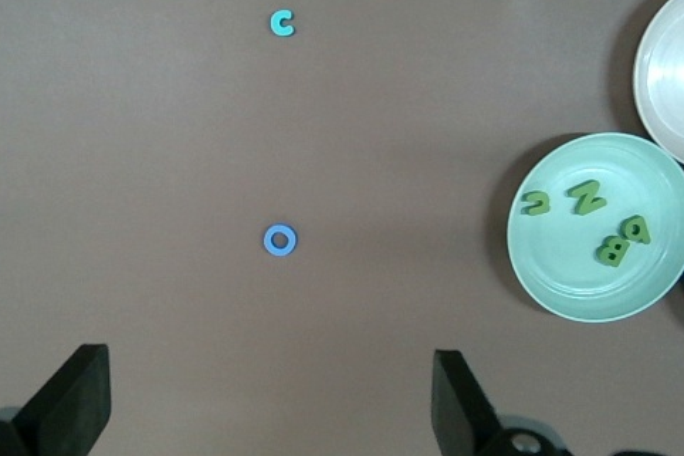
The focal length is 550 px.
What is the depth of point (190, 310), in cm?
58.2
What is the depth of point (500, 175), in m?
0.572
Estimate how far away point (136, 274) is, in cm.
57.5
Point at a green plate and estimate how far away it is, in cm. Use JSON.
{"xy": [603, 212], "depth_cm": 57.3}
